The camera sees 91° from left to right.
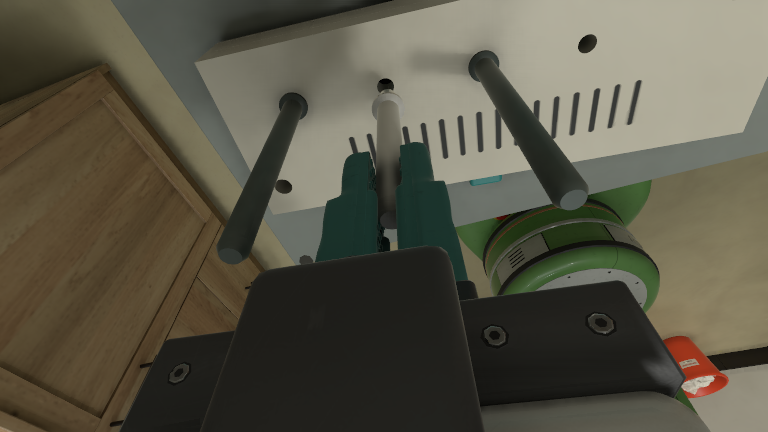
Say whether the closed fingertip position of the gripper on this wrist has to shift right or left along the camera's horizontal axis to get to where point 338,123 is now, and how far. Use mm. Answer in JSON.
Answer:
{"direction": "left", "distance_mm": 33}

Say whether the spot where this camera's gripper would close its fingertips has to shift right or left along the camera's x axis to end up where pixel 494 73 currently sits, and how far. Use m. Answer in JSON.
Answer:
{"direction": "right", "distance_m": 0.056}

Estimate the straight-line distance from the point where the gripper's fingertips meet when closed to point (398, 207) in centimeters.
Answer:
4.2

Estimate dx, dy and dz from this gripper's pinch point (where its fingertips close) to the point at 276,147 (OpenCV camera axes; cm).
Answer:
(-5.7, -1.8, 3.2)

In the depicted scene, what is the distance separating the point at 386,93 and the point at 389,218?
0.313 feet

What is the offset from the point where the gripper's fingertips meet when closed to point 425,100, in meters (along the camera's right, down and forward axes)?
(0.023, -0.057, 0.082)

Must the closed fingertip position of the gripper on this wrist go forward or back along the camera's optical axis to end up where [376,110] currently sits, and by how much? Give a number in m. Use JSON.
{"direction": "forward", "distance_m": 0.048}

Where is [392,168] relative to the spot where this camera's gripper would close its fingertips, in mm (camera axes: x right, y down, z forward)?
(0, -2, -9)

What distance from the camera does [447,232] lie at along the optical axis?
0.10 meters

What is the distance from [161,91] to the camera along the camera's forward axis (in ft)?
3.57

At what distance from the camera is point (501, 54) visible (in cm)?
22.2

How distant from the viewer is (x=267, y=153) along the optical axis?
0.601 ft

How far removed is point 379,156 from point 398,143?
0.043ft

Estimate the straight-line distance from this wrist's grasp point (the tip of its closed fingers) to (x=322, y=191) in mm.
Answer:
136

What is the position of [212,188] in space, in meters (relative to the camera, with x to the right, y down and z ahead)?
(-0.596, -0.096, 1.309)

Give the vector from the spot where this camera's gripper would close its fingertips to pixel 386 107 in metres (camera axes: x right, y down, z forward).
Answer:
(-0.002, -0.039, 0.037)

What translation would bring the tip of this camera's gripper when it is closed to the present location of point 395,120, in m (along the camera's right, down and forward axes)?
(0.003, -0.030, 0.027)

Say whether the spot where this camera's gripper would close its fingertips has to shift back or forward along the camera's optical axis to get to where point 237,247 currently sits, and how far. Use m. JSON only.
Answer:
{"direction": "back", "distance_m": 0.021}

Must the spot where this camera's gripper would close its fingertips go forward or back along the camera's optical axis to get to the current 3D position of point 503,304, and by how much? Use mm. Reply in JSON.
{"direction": "back", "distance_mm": 86}
